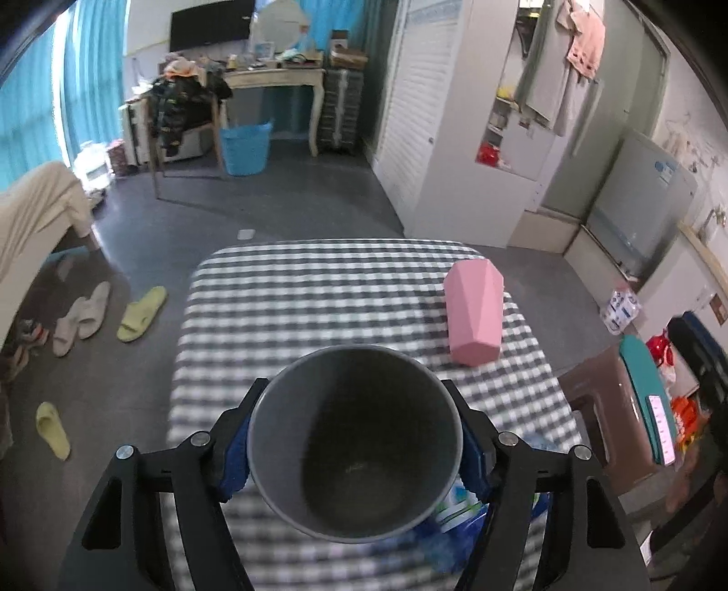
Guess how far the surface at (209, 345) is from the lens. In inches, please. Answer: 9.3in from the camera.
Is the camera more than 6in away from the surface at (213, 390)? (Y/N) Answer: Y
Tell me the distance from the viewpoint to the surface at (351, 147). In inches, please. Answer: I'd estimate 73.7in.
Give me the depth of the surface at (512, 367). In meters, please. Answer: The surface at (512, 367) sits about 0.261m away.
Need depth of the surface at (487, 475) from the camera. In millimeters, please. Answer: Roughly 61mm.
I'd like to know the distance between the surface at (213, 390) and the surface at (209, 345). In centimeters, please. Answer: It's about 4.7cm.
